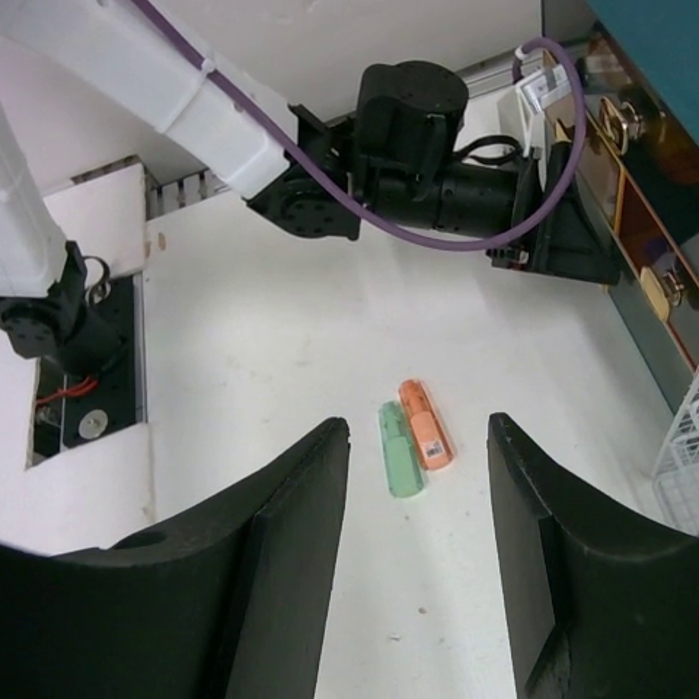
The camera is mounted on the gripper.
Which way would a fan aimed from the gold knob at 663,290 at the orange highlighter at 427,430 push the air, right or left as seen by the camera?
left
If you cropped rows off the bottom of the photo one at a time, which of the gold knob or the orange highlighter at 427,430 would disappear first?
the orange highlighter
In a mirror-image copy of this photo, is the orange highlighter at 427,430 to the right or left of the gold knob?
right
